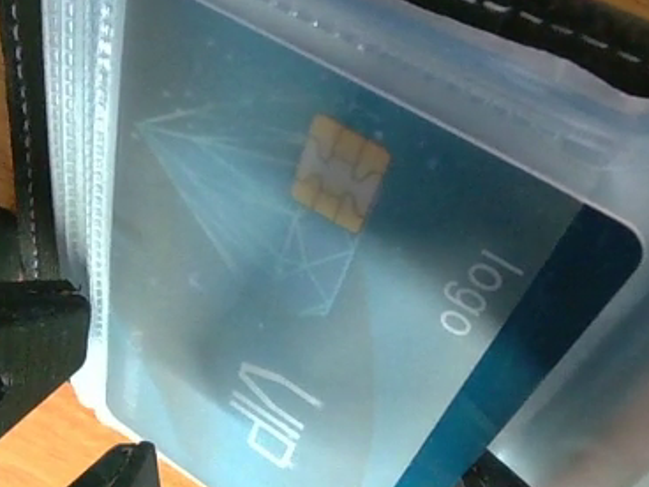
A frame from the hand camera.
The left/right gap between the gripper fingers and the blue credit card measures 0.5 cm to the right.
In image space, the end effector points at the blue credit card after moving up.
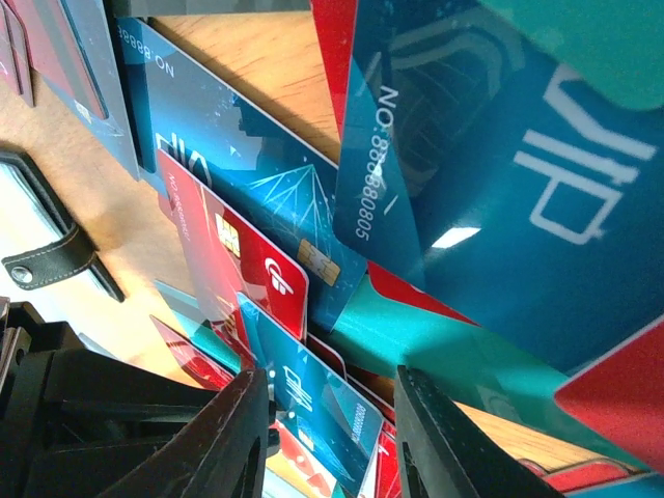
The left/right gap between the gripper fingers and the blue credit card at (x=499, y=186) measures 2.1 cm to the right.
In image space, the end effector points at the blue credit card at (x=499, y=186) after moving up.
